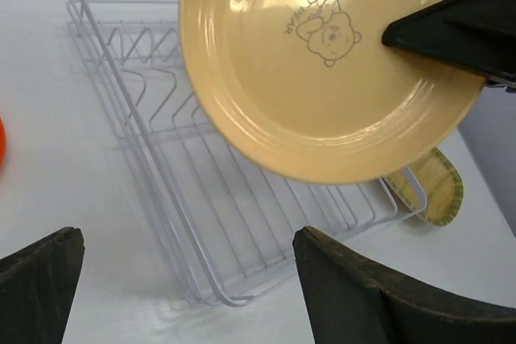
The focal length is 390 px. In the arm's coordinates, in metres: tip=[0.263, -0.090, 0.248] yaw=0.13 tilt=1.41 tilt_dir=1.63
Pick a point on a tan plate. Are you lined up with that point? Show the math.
Tan plate: pixel (293, 76)
Going straight down, the gripper lands at: (92, 329)
Gap right in the picture ≈ 0.073 m
Gap up in the picture ≈ 0.121 m
Picture right, in the arm's axes = (cos(yaw), sin(yaw)) = (cos(0.13), sin(0.13)) = (0.992, 0.130)
Picture up, in the arm's axes = (-sin(yaw), cos(yaw)) = (-0.130, 0.992)
Move = gap right × picture right + gap up × picture up = 0.073 × (0.992, 0.130) + 0.121 × (-0.130, 0.992) = (0.057, 0.130) m
New position = tip + move = (0.263, -0.090) + (0.057, 0.130) = (0.320, 0.040) m
Length of the move = √(0.057² + 0.130²) = 0.142 m
Lined up (within 0.02 m)? 0.142 ≥ 0.02, so no
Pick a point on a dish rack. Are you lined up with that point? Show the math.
Dish rack: pixel (224, 217)
Going straight down, the gripper lands at: (92, 329)
Gap right in the picture ≈ 0.136 m
Gap up in the picture ≈ 0.135 m
Picture right, in the arm's axes = (cos(yaw), sin(yaw)) = (cos(0.13), sin(0.13)) = (0.992, 0.130)
Picture up, in the arm's axes = (-sin(yaw), cos(yaw)) = (-0.130, 0.992)
Move = gap right × picture right + gap up × picture up = 0.136 × (0.992, 0.130) + 0.135 × (-0.130, 0.992) = (0.117, 0.152) m
New position = tip + move = (0.263, -0.090) + (0.117, 0.152) = (0.380, 0.062) m
Length of the move = √(0.117² + 0.152²) = 0.192 m
Lined up (within 0.02 m)? 0.192 ≥ 0.02, so no
